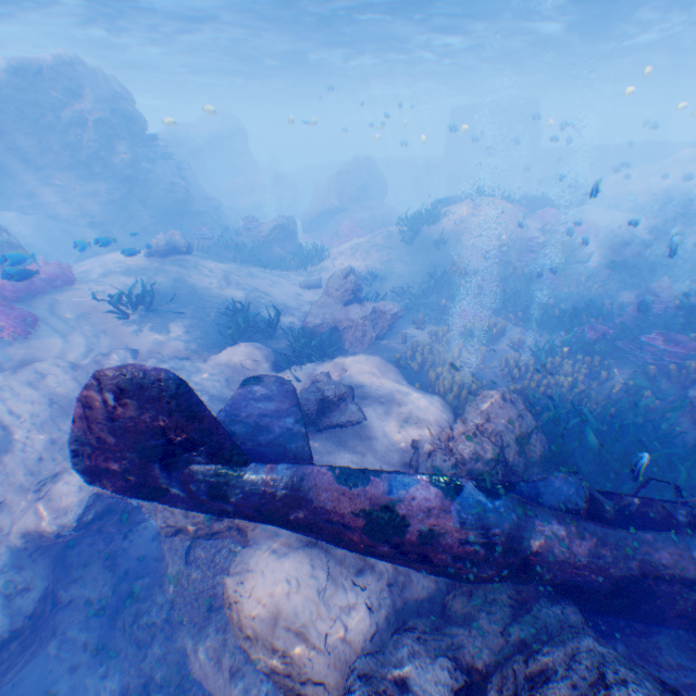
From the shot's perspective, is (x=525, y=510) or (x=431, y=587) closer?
(x=525, y=510)

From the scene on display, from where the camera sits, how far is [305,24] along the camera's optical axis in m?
20.5

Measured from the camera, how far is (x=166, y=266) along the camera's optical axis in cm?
1336

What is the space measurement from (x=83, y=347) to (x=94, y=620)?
674 cm

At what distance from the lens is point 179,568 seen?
25.0 ft

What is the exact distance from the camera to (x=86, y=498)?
6930 millimetres

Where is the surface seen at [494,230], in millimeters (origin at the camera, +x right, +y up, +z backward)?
(7237, 5838, -17219)

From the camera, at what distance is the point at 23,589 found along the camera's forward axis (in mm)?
6465

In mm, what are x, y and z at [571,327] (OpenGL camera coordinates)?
(7260, 654, -11305)

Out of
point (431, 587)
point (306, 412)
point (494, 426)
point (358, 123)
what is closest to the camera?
point (431, 587)

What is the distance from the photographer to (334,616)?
4.19 m

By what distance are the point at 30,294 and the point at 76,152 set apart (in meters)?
10.1

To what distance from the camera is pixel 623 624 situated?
4.30 m

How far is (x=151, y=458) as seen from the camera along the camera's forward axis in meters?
4.14

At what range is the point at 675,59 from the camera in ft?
97.0

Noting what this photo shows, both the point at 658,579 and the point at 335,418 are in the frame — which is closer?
the point at 658,579

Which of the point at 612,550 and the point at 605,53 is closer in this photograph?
the point at 612,550

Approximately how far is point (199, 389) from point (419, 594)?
20.5 feet

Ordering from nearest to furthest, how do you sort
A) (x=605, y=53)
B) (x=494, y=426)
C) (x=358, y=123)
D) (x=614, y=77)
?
(x=494, y=426) → (x=605, y=53) → (x=614, y=77) → (x=358, y=123)

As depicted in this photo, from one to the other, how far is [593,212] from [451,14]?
1612 cm

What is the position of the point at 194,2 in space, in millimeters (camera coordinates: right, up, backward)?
(-7731, 17348, -17484)

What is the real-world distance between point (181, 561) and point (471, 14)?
28.4 metres

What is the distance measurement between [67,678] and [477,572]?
414 inches
